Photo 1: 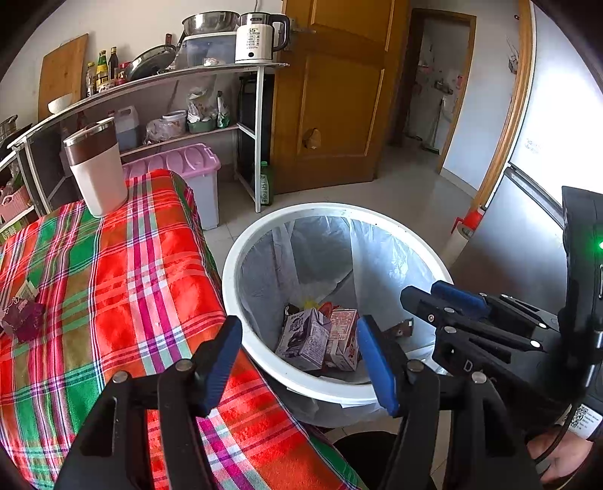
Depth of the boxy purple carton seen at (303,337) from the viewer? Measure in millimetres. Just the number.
254
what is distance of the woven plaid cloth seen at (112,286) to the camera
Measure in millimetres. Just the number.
172
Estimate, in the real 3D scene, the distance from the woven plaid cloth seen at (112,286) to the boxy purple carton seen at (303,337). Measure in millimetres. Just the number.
213
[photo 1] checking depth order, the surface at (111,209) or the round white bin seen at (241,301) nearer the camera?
round white bin seen at (241,301)
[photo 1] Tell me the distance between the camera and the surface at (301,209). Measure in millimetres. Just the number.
286
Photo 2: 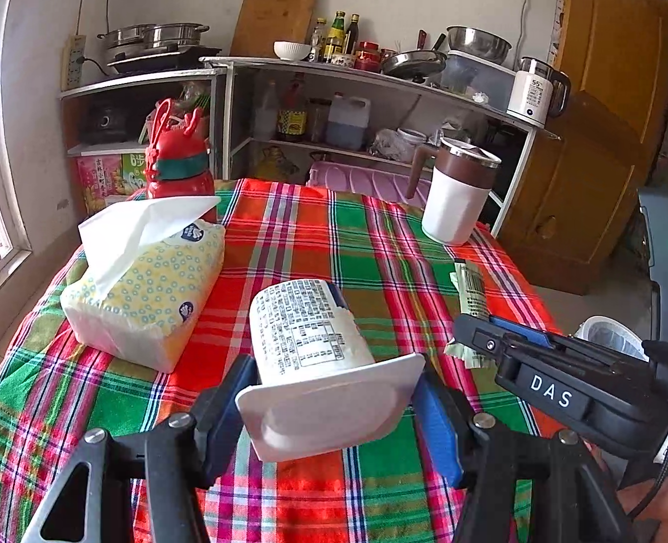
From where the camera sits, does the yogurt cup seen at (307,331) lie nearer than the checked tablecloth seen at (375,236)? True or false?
true
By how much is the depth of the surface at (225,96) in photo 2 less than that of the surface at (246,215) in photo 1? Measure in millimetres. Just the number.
322
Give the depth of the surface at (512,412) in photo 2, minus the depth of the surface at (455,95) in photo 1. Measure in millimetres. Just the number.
-1891
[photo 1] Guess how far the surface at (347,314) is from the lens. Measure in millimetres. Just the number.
290
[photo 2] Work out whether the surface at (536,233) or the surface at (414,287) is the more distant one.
surface at (536,233)
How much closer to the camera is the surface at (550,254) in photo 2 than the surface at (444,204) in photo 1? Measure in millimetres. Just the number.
310
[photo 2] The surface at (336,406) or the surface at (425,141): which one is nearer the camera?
surface at (336,406)
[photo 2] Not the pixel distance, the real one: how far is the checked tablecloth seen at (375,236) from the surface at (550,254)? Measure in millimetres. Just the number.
1275
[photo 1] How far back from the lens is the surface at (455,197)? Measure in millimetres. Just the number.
1669
